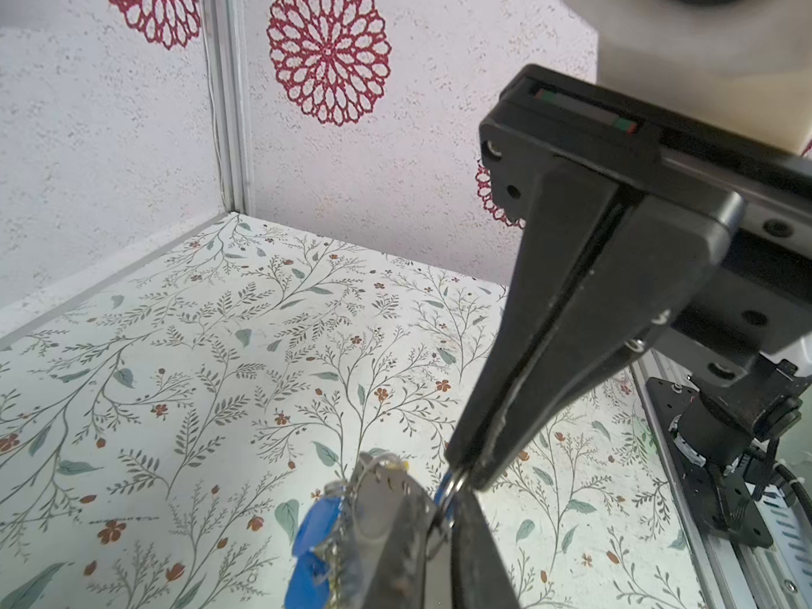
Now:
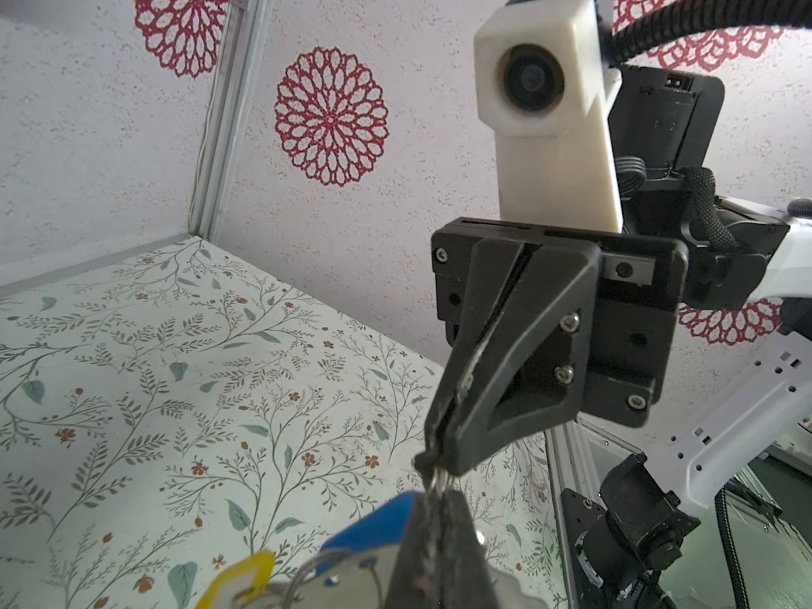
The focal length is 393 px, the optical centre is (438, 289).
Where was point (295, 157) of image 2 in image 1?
[304, 105]
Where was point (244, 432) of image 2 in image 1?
[316, 380]
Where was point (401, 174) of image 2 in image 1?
[414, 90]
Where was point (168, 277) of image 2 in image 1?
[216, 255]
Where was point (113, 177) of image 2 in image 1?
[140, 170]
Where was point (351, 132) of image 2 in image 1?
[352, 58]
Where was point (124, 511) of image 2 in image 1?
[224, 465]
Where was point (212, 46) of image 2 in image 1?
[192, 6]
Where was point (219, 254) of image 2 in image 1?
[258, 224]
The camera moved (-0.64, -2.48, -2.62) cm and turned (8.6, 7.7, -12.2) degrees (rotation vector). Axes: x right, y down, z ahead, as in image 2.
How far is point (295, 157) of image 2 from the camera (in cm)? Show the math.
In image 1: (304, 105)
Lens distortion: small, but non-square pixels can throw off triangulation
Depth by eye ≈ 71.2 cm
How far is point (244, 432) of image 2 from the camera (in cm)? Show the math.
In image 1: (316, 380)
Lens distortion: small, but non-square pixels can throw off triangulation
Depth by eye ≈ 43.1 cm
